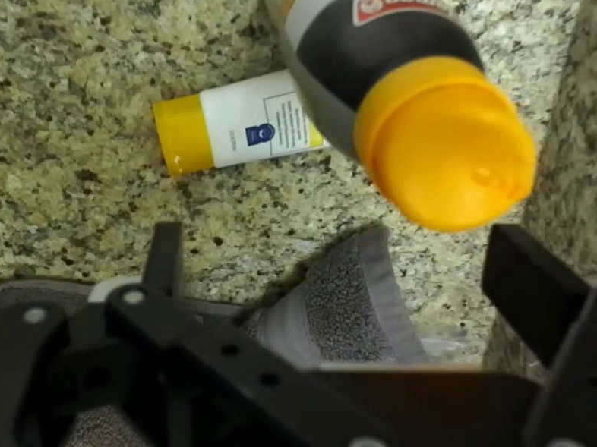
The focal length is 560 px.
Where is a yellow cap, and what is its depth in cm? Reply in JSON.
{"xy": [444, 146], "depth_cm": 11.2}
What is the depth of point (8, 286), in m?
0.357
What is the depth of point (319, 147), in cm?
30.8
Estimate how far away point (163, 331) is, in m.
0.102
